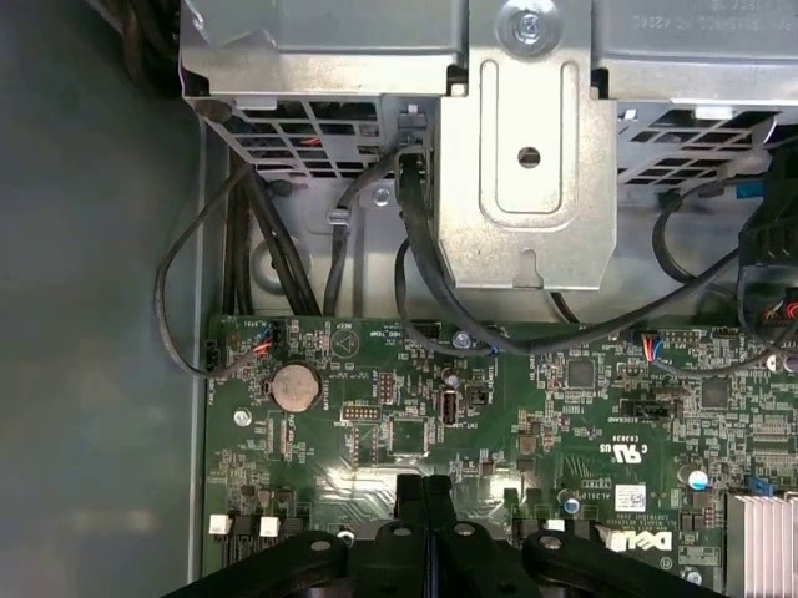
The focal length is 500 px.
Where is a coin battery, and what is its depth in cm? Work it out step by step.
Position in the image: (296, 386)
Endpoints: (278, 405), (314, 369)
Apparent span = √((314 - 278)² + (405 - 369)²) = 51 px
True span ≈ 2.2 cm
Distance = focal length · true span / apparent span = 500 · 2.2 / 51 = 21.6 cm
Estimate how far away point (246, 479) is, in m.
0.21
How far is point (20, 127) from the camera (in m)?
0.11
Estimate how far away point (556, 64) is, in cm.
13.4
